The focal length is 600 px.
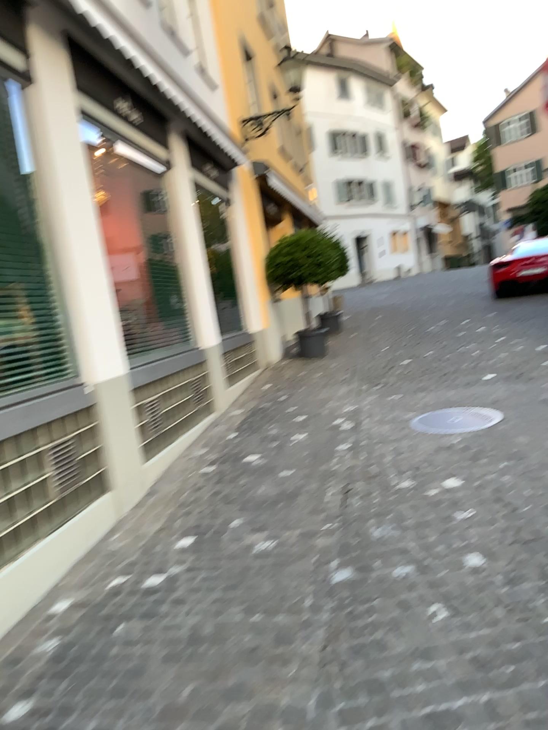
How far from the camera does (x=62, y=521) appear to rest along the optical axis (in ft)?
11.4

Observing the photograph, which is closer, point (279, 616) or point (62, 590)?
point (279, 616)

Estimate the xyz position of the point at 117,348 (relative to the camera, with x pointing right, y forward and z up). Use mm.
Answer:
(-1115, 4312, 65)

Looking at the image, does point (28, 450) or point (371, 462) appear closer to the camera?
point (28, 450)

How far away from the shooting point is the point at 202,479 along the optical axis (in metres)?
4.59

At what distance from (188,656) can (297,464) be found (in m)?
2.29

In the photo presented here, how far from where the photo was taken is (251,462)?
482 cm

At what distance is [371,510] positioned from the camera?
3590 mm

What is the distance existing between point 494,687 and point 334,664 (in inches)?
22.2

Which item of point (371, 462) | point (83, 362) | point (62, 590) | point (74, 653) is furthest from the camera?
point (371, 462)

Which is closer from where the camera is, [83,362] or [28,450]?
[28,450]

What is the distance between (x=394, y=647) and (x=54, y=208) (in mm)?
3225

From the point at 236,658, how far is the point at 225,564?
32.1 inches

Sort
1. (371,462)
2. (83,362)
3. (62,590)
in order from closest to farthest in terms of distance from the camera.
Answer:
(62,590) < (83,362) < (371,462)

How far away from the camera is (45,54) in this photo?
157 inches

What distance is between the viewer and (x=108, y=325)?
4215 mm

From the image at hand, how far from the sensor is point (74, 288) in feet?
13.0

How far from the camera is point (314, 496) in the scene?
395cm

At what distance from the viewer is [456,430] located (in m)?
4.82

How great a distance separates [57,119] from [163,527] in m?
2.75

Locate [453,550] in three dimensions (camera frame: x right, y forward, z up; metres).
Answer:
(0.89, 2.95, -0.95)

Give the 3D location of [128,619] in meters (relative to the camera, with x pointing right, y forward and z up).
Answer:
(-0.66, 2.76, -1.20)

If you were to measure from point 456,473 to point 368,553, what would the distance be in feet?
3.83
